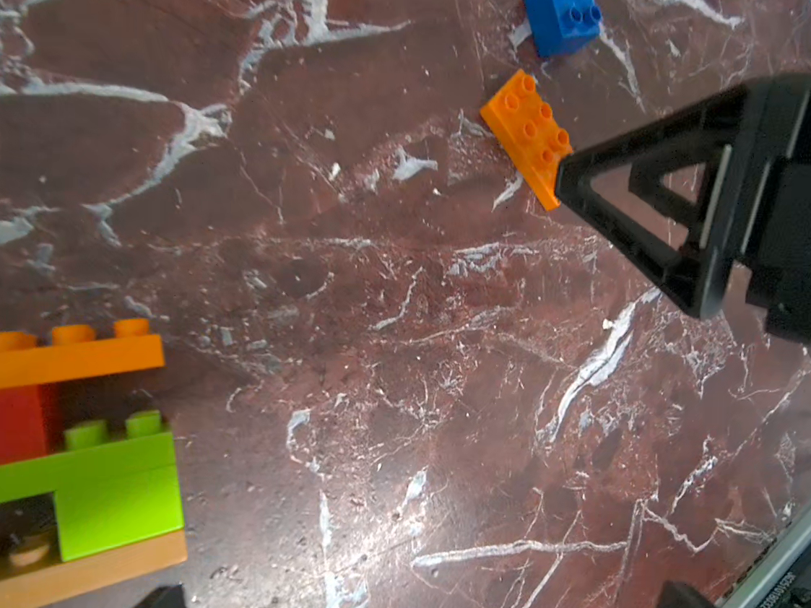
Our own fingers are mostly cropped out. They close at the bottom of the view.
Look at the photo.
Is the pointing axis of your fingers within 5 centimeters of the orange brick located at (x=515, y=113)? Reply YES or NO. NO
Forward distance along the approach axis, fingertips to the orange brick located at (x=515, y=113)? The orange brick located at (x=515, y=113) is 22.8 centimeters ahead.
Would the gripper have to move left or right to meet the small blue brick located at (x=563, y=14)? I'd say right.
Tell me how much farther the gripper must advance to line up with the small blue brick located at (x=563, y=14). Roughly 25.7 centimeters.
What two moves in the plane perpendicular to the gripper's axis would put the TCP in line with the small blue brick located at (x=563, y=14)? To center the small blue brick located at (x=563, y=14) on the tool axis, the gripper moves 8.2 centimeters right and 11.4 centimeters up.
